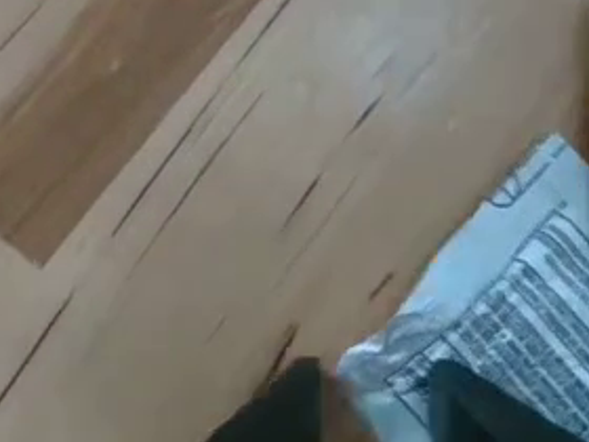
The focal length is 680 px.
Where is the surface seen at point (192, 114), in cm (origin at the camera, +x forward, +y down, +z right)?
(8.8, -1.3, -1.3)

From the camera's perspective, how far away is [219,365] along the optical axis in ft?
0.296

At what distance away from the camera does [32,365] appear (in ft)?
0.278

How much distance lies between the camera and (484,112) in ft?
0.303

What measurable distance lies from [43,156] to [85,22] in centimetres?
1.7

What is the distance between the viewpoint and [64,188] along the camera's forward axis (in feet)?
0.287

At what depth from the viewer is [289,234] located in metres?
0.090

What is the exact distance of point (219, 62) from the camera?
0.291ft

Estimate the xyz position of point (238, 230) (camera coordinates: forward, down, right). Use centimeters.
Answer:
(9.0, 0.1, -0.7)

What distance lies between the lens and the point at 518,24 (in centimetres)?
9.2

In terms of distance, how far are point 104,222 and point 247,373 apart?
0.090 ft

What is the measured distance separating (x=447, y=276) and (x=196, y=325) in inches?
1.36

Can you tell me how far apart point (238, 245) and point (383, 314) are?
0.022 metres

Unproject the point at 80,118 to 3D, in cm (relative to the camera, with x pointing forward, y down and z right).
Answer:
(8.7, -1.3, -2.7)

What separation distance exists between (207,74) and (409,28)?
0.027 meters

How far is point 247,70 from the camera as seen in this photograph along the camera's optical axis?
8.9 centimetres

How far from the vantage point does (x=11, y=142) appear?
0.284 ft
